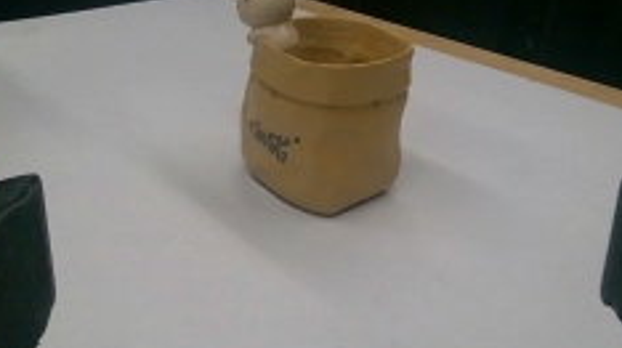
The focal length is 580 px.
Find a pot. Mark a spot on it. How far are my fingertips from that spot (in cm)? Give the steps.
Where the fingertips would meet: at (318, 198), depth ~ 11.2 cm
Pot: at (325, 115), depth ~ 25.2 cm
Forward = object depth - fingertip depth = 25.2 - 11.2 = 14.0 cm
Right of the fingertips ~ 1.5 cm
Down from the fingertips ~ -2.6 cm
Distance = sqrt(forward**2 + right**2 + down**2) = sqrt(14.0**2 + 1.5**2 + (-2.6)**2) = 14.3 cm
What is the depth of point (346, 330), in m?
0.212
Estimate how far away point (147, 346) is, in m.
0.203
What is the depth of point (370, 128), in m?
0.260
